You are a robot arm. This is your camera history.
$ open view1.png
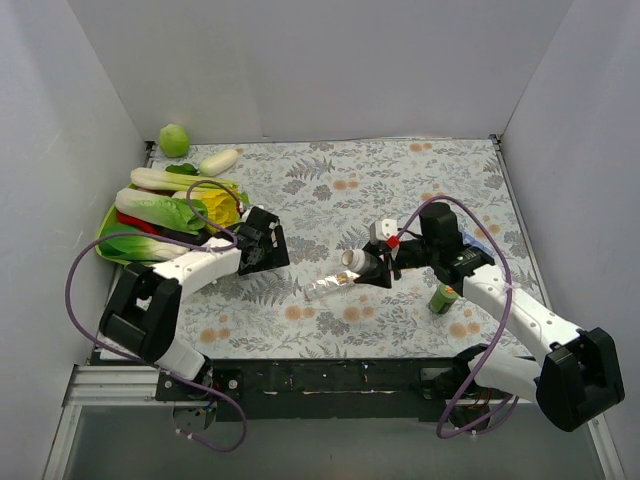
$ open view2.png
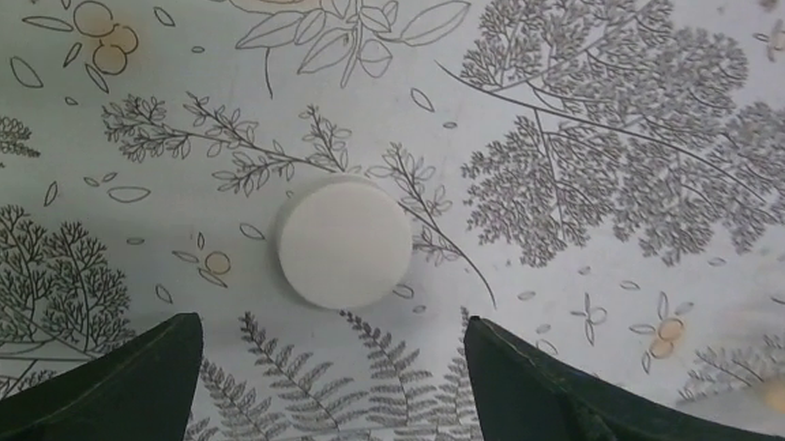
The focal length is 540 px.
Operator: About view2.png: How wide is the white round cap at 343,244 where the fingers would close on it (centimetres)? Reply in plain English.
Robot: The white round cap at 343,244 is approximately 4.1 cm in width.
